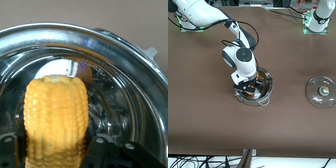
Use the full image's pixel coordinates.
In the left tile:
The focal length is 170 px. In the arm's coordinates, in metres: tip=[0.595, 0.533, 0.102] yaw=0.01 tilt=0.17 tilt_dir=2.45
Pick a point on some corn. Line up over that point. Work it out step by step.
Corn: pixel (55, 108)
Where the gripper would land: (59, 126)
Offset right in the picture: about 0.005 m (as if seen from straight overhead; perspective puts the point's pixel left of the landing spot)
Offset up in the picture: about 0.029 m
Picture right, in the arm's axes = (cos(yaw), sin(yaw)) = (cos(0.01), sin(0.01)) = (1.000, 0.010)
Picture up, in the arm's axes = (-sin(yaw), cos(yaw)) = (-0.010, 1.000)
Move = offset right * picture right + offset up * picture up = 0.005 * (1.000, 0.010) + 0.029 * (-0.010, 1.000) = (0.005, 0.029) m
New position = tip + move = (0.595, 0.533) + (0.005, 0.029) = (0.600, 0.562) m
Length of the move = sqrt(0.005^2 + 0.029^2) = 0.029 m
Already lined up (within 0.02 m)? 0.029 >= 0.02, so no
